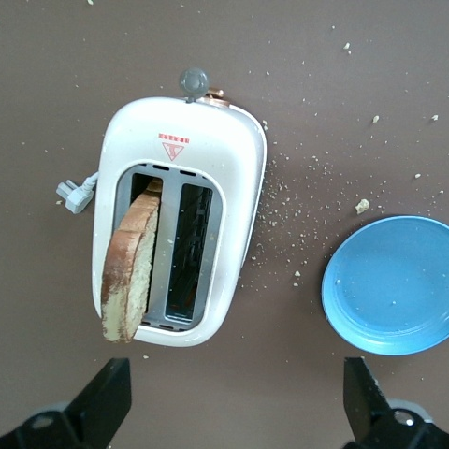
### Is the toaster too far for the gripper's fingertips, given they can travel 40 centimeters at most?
no

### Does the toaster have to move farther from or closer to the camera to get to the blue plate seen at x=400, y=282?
farther

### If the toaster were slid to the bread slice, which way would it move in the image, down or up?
down

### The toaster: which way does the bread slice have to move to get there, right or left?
right

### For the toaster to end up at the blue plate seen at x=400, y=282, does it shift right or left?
right

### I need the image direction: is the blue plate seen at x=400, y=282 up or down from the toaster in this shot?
down

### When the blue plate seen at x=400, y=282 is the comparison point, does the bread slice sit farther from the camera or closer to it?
closer

